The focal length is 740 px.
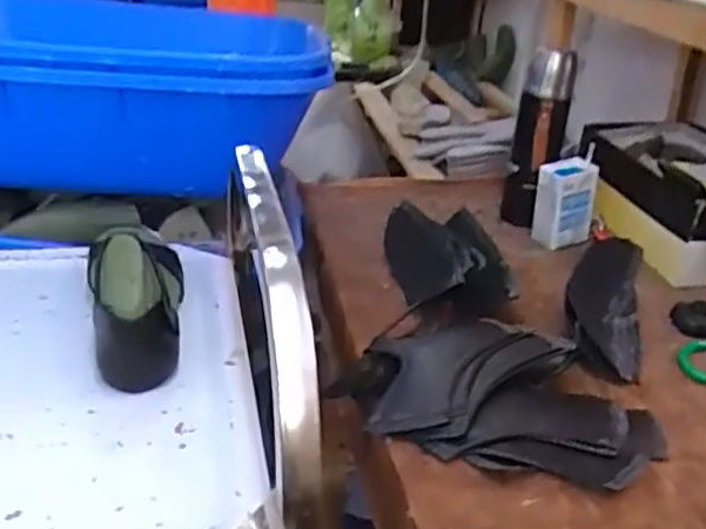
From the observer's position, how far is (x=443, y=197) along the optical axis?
3.488ft

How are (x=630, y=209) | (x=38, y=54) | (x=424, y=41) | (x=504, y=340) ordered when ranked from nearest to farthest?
(x=504, y=340) → (x=38, y=54) → (x=630, y=209) → (x=424, y=41)

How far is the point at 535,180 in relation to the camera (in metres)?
0.939

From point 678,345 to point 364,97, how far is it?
93.0 centimetres

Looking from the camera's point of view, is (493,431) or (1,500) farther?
(493,431)

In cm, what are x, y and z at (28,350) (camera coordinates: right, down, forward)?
(-27.9, 7.4, 63.7)

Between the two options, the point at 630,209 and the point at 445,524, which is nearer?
the point at 445,524

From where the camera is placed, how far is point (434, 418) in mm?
595

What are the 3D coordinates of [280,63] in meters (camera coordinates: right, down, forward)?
(-0.076, -0.208, 0.762)

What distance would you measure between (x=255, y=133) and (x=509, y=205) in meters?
0.355

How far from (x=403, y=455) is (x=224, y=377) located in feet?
0.514

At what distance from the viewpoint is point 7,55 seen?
2.515 ft

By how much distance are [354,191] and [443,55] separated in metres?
0.808

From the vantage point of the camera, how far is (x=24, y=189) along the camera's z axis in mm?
925

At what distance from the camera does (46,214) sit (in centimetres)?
94.5

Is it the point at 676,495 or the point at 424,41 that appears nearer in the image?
the point at 676,495

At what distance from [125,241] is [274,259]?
7.22 inches

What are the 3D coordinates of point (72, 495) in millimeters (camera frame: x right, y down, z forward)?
(-185, 153, 489)

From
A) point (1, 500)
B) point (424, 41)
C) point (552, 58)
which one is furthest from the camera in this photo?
point (424, 41)

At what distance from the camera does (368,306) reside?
2.545 ft

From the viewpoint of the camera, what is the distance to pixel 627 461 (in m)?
0.590

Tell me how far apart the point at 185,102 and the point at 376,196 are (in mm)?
341

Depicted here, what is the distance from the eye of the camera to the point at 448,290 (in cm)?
73.5
